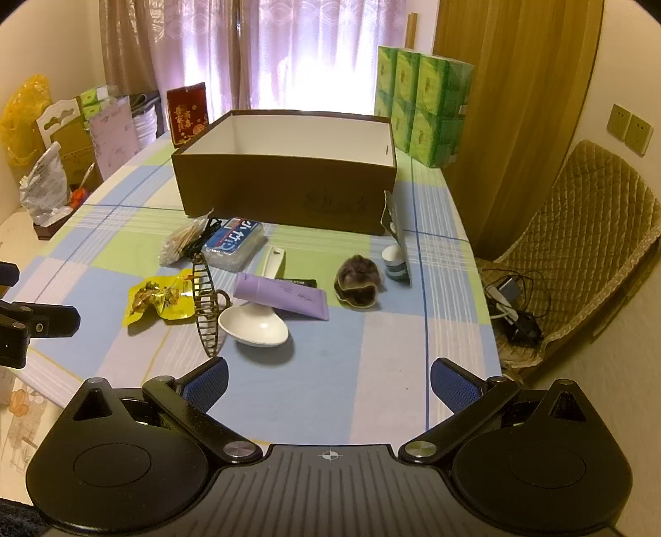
What's the 3D distance the spot at pixel (138, 369) to the spot at pixel (327, 305) (centimetres)? -> Roughly 23.6cm in a straight line.
Checking: how far is the spot at pixel (199, 419) from my camera right now (centimetres)? -> 6.5cm.
Tell me how far it is between the spot at pixel (386, 89) and the spot at pixel (233, 114). (in centimetres) -> Around 38.4cm, point to point.
